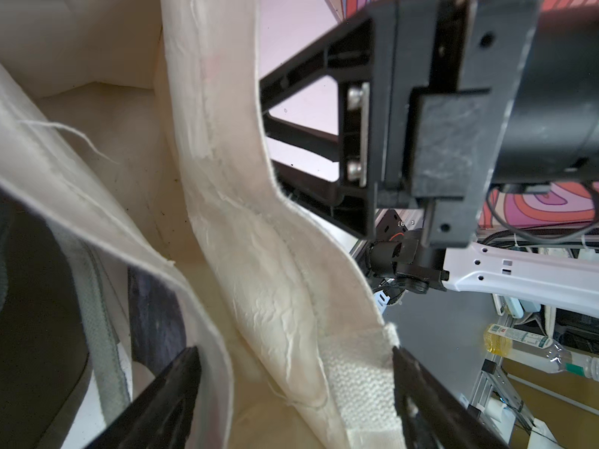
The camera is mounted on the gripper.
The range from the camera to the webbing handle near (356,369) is 3.9in.
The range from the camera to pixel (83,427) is 10.8in.
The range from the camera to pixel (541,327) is 28.2in.
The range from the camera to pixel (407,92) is 2.7in.
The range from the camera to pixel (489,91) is 2.5in.
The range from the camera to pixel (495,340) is 25.9in.
